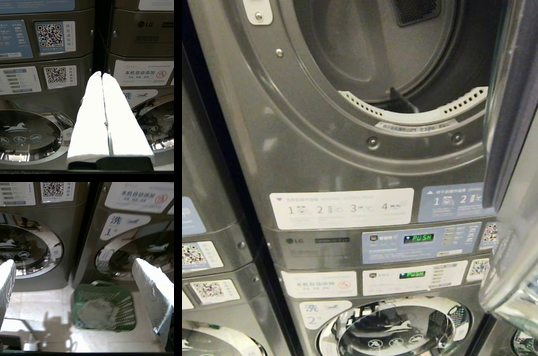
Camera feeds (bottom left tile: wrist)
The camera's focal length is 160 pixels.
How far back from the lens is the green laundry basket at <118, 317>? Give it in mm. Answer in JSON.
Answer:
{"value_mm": 1172}
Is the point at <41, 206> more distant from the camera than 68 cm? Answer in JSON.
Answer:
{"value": false}
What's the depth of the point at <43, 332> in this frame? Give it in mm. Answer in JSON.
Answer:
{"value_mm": 1137}
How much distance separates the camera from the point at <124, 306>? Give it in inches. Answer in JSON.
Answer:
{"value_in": 45.5}
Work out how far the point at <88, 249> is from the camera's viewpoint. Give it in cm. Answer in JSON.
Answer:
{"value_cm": 79.5}
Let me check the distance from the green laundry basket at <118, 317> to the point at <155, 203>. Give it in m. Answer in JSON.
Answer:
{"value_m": 0.844}
